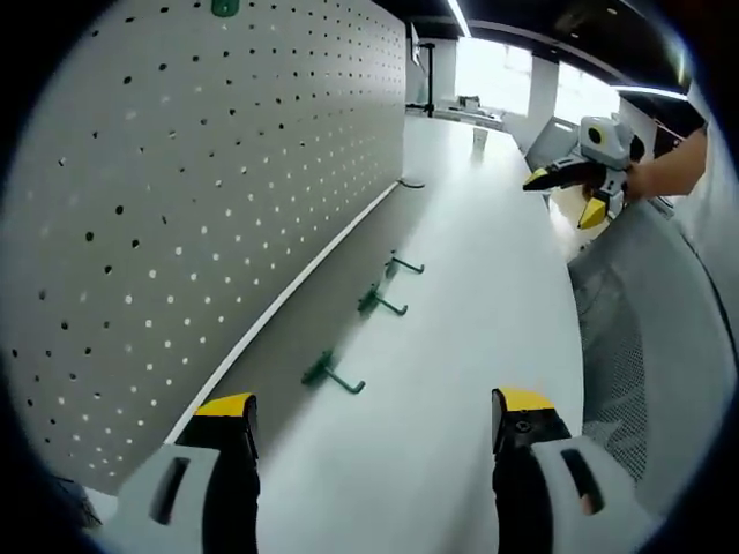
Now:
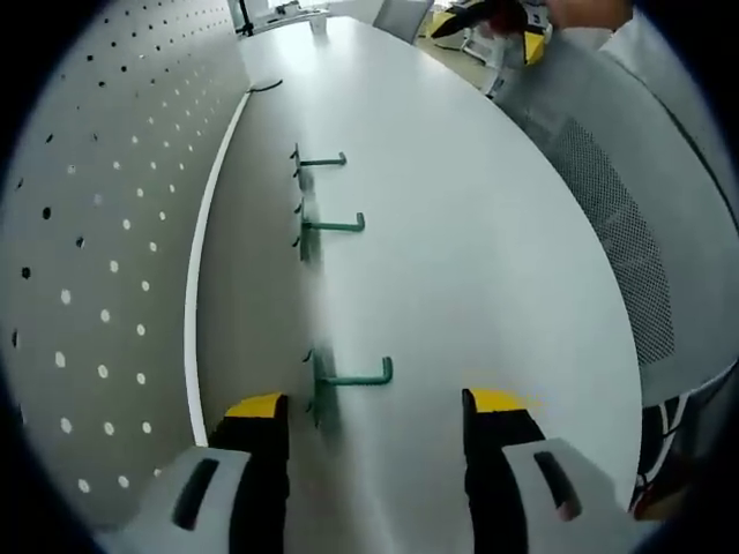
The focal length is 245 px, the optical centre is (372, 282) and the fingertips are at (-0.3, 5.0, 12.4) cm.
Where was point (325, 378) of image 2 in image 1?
[326, 368]
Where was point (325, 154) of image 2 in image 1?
[412, 260]
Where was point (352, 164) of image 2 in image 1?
[426, 275]
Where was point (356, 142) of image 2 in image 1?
[443, 260]
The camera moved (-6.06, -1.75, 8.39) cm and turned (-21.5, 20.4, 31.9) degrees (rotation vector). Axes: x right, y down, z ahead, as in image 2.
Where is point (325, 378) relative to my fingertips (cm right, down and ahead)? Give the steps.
In image 1: (326, 368)
Lens distortion: small
Corrected for the turn = (326, 368) rotated by (21.5, -20.4, -31.9) degrees = (268, 316)
Parallax in y = 316 - 378 = -62 px
Pixels from centre = 316 - 282 = 34 px
Depth = (focal length · move down - pixels from centre · move ahead) / parallax = (245 · (-1.75) - 34 · 8.39) / (-62) = (-428.75 - 285.26) / (-62) = -714.01 / (-62) = 11.5 cm
Right of the camera ≈ -2.4 cm
Down from the camera ≈ 4.9 cm
From the fingertips = (right, down, depth) - fingertips = (-2.4, 4.9, 11.5) - (-0.3, 5.0, 12.4) = (-2.1, -0.1, -0.9) cm
Between the fingers? maybe
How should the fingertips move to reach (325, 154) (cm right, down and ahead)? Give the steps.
In image 1: (412, 260)
Lens distortion: too large to triangulate
Estimated depth ≈ 19.2 cm
Right of the camera ≈ -4.2 cm
Down from the camera ≈ -11.3 cm
From the fingertips = (right, down, depth) - fingertips = (-4.2, -11.3, 19.2) - (-0.3, 5.0, 12.4) = (-3.9, -16.3, 6.8) cm
Between the fingers? no
